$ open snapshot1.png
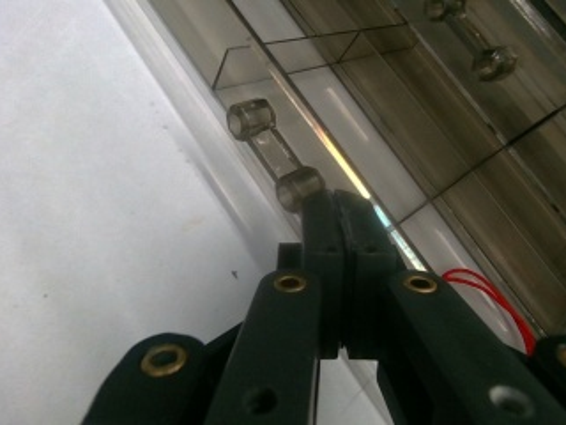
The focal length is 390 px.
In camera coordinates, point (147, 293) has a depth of 95 mm.
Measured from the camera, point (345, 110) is 160 mm away.
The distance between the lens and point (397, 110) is 168 mm.
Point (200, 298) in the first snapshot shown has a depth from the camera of 100 mm.
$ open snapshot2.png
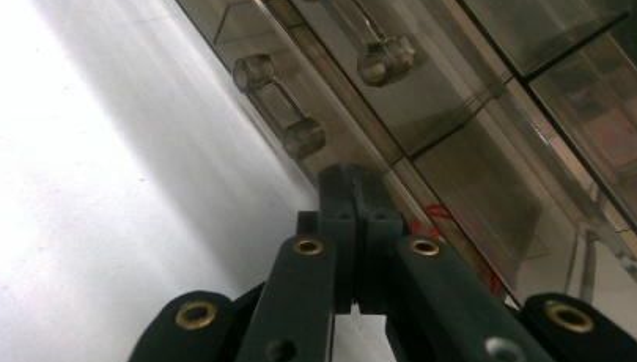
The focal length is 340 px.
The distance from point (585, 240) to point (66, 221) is 119 mm.
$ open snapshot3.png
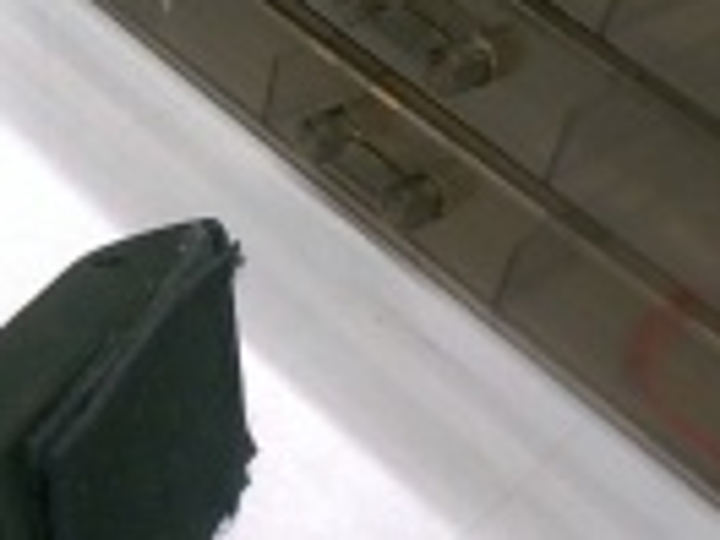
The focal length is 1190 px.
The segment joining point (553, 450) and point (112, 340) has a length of 158 mm.
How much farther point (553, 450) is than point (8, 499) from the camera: 158 mm.
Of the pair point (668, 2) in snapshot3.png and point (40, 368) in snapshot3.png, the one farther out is point (668, 2) in snapshot3.png.
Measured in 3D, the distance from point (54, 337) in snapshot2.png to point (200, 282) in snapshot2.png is 31 mm.
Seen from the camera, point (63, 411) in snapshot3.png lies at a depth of 77 mm.
